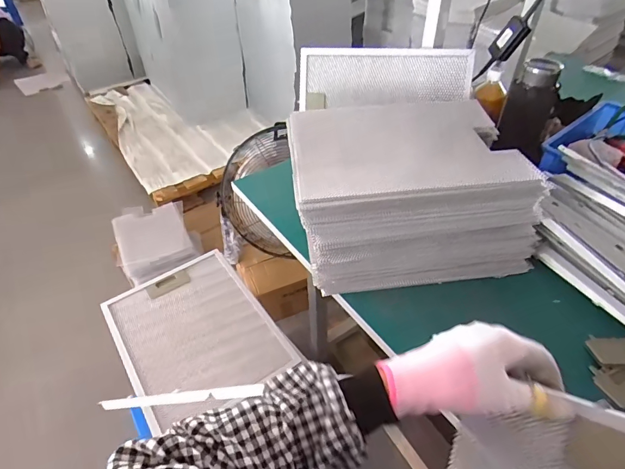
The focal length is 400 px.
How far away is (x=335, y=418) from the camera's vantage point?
30.1 cm

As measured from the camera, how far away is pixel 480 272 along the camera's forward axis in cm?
64.9

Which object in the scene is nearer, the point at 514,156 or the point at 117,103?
the point at 514,156

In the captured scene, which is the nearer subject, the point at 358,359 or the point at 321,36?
the point at 358,359

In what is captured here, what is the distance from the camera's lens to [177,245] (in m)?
1.51

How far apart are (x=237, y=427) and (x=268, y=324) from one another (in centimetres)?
45.8

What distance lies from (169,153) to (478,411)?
6.227ft

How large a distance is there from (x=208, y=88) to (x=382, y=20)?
3.305 ft

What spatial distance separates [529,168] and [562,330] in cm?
23.7

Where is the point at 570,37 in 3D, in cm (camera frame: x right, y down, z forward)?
(87.2, -66.7, 134.8)

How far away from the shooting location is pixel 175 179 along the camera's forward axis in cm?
190.4

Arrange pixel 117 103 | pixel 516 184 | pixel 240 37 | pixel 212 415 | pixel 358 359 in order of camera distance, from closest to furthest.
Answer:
pixel 212 415 < pixel 516 184 < pixel 358 359 < pixel 240 37 < pixel 117 103

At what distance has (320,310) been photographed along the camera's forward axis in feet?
3.75

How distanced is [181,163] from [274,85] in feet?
2.08

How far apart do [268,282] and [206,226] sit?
0.64 metres

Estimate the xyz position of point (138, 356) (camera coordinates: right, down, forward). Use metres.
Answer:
(-0.315, 0.221, 0.722)

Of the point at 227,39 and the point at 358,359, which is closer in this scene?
the point at 358,359

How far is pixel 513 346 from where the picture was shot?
0.34 metres

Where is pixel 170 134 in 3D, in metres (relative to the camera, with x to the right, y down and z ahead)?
(-0.737, -0.518, 2.063)

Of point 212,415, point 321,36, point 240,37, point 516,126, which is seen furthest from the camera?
point 240,37

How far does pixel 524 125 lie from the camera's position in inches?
29.75

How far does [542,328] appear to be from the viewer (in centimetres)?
58.4

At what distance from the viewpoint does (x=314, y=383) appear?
0.33 meters
